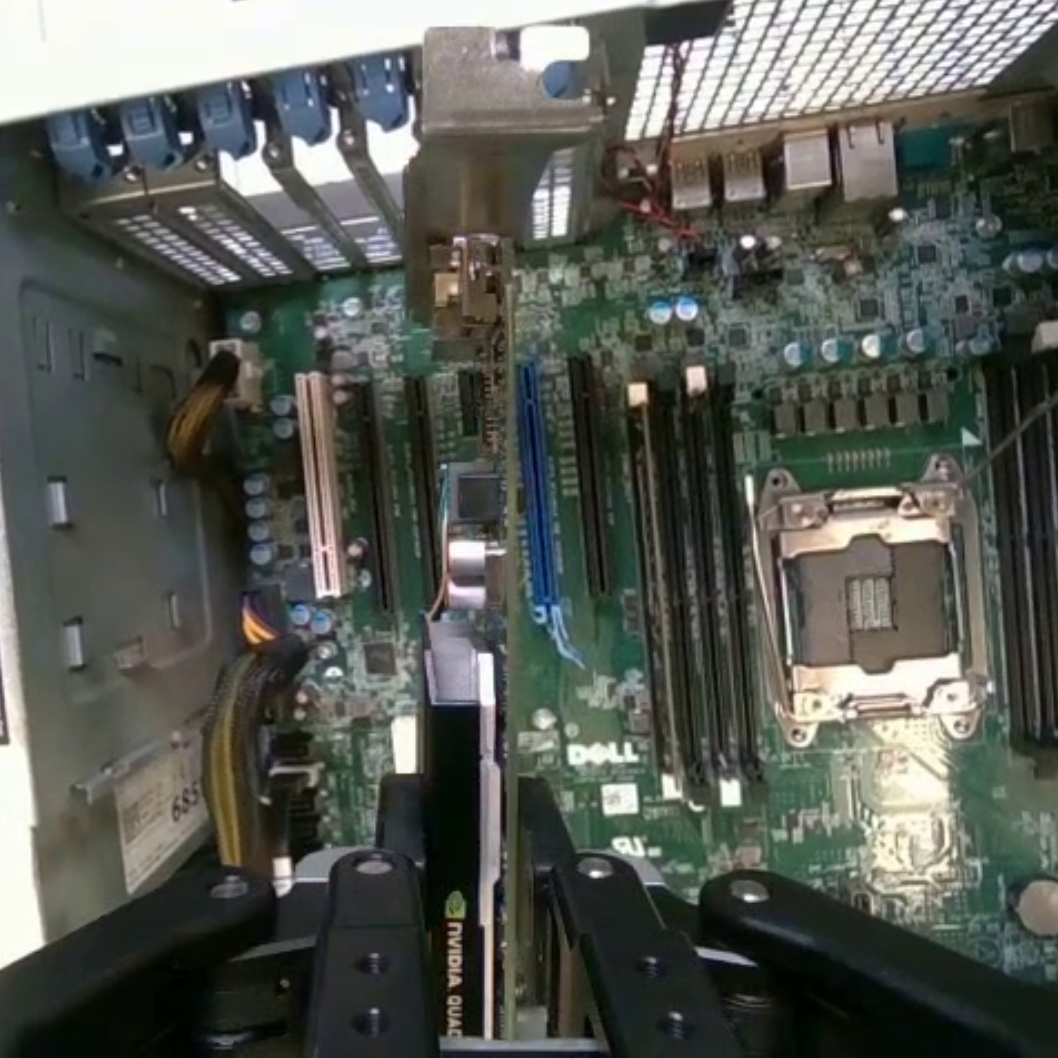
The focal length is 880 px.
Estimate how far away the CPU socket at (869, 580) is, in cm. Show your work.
Physical size ≈ 8.2 cm
Edge pixels: (864, 490), (878, 716)
Size in pixels = √((878 - 864)² + (716 - 490)²) = 226 px
Distance = focal length · physical size / size in pixels = 880 · 8.2 / 226 = 31.9 cm
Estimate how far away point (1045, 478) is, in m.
0.302
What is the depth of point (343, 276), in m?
0.339
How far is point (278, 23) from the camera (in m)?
0.188
